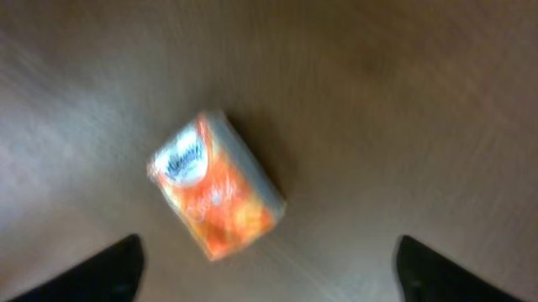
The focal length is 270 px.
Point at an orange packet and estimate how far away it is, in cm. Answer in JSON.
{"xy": [224, 200], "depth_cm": 15.7}
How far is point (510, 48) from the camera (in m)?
0.138
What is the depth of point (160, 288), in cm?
20.9
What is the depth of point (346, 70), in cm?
15.6
